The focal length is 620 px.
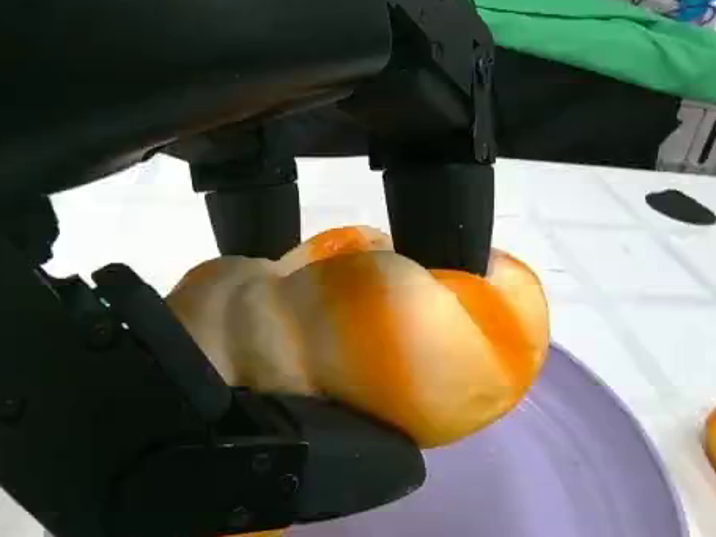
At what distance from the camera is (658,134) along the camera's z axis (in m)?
0.72

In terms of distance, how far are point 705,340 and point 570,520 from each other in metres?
0.17

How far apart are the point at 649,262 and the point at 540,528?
0.826ft

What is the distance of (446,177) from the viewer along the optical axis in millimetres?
126

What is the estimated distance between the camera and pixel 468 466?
0.24 m

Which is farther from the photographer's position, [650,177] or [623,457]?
[650,177]

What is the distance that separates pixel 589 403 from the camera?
24.7 cm

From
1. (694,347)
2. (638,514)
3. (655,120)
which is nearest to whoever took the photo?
(638,514)

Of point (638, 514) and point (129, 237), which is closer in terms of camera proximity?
point (638, 514)

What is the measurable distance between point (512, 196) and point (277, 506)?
0.42 meters

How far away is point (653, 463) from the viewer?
0.711ft

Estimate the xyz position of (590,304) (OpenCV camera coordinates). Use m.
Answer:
(0.135, 0.021, 0.353)

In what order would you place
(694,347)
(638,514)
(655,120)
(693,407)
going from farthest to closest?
(655,120)
(694,347)
(693,407)
(638,514)

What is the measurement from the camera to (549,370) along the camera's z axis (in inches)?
10.26

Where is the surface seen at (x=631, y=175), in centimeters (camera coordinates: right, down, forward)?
(25.0, -8.5, 54.7)

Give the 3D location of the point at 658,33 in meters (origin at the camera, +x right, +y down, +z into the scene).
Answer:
(0.349, -0.274, 0.683)

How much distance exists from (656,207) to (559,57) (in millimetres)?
254

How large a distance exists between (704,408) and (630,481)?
0.09m

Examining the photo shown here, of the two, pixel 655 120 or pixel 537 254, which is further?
pixel 655 120

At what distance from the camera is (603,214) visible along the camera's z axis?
46.3cm

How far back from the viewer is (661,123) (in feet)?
2.35

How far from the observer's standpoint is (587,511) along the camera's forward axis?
0.724 feet

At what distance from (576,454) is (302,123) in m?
0.50
